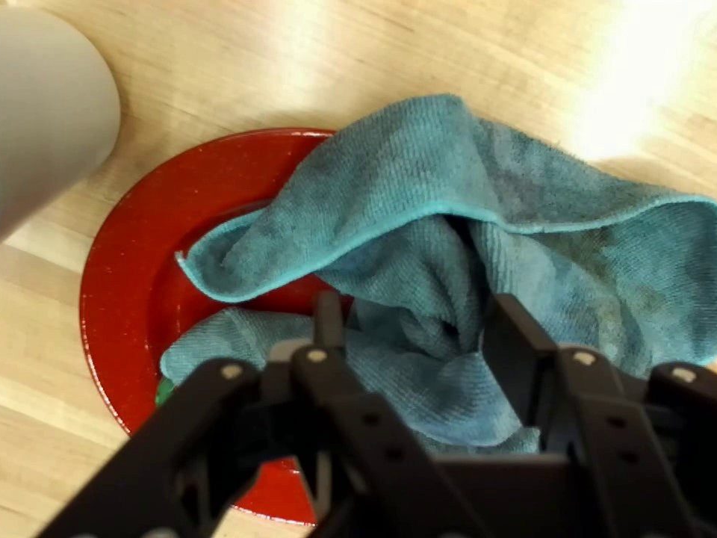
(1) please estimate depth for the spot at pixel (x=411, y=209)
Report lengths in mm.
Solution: about 200 millimeters
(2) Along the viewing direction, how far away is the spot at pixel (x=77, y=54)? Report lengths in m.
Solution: about 0.233 meters
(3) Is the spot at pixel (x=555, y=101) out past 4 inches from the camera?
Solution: yep
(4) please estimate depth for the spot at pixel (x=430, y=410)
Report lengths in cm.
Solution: about 22.7 centimeters
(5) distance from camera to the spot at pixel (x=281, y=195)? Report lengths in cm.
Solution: about 24.7 centimeters
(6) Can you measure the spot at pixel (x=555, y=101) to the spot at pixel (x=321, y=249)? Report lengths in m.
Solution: about 0.130 meters
